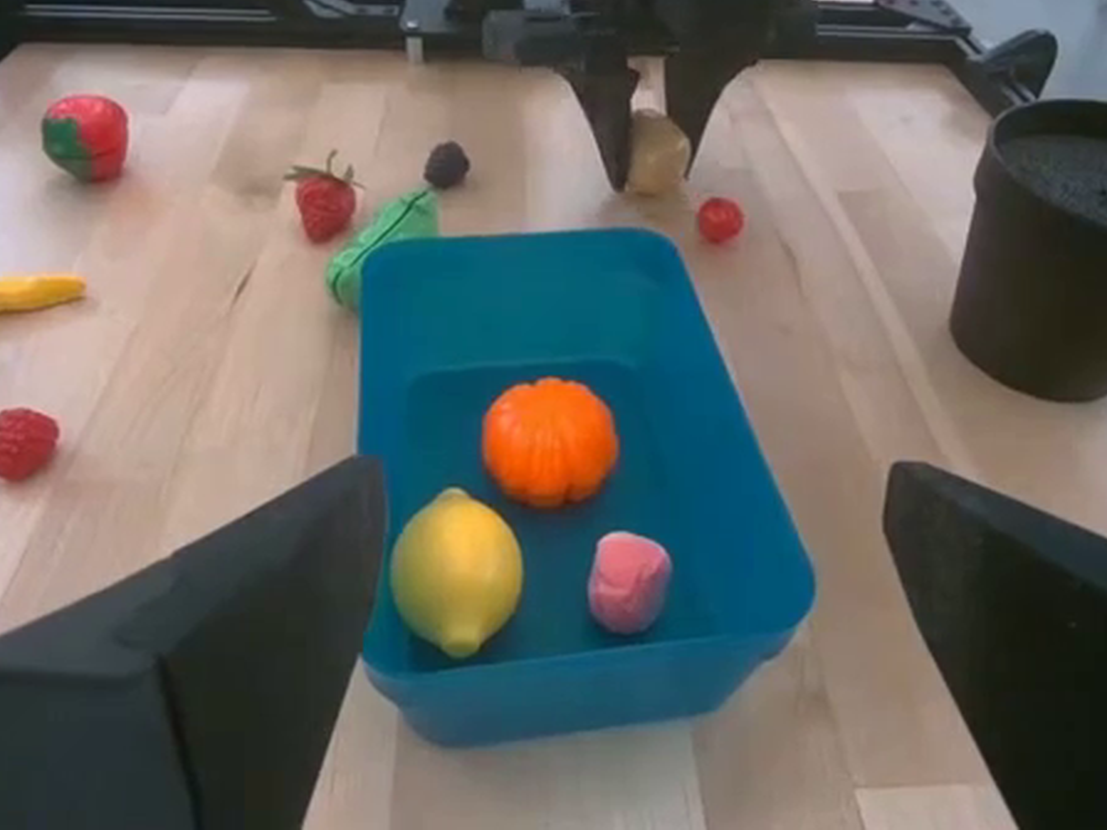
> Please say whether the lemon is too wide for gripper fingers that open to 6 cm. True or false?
false
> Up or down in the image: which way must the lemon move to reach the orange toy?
up
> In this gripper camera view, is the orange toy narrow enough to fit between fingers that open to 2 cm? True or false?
false
